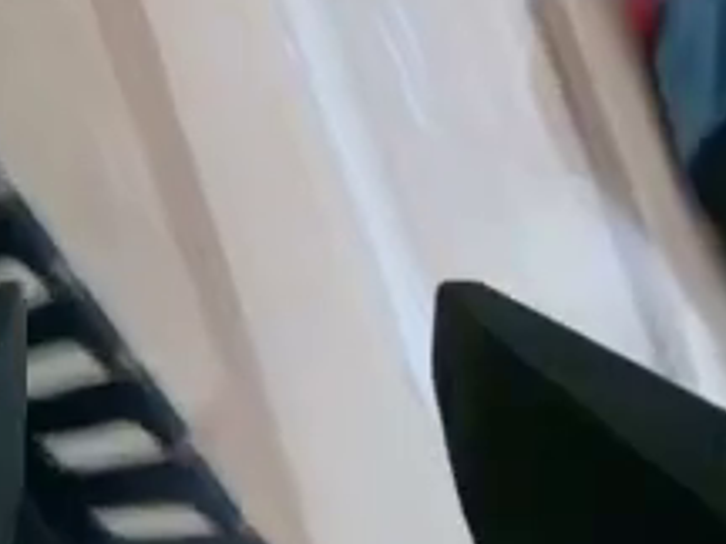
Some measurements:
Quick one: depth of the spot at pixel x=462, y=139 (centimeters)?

The z-distance from the camera to the spot at pixel x=462, y=139 is 24.9 cm.

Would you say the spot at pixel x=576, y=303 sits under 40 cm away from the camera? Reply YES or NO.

YES

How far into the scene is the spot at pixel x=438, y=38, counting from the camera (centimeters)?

The spot at pixel x=438, y=38 is at a depth of 24.7 cm.

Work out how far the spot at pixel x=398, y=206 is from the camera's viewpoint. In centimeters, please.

The spot at pixel x=398, y=206 lies at roughly 23.4 cm from the camera.

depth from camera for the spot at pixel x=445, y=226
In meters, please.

The distance between the lens and the spot at pixel x=445, y=226 is 0.243 m.

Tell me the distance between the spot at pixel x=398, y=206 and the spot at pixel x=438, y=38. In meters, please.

The real-world distance between the spot at pixel x=398, y=206 and the spot at pixel x=438, y=38 is approximately 0.042 m.

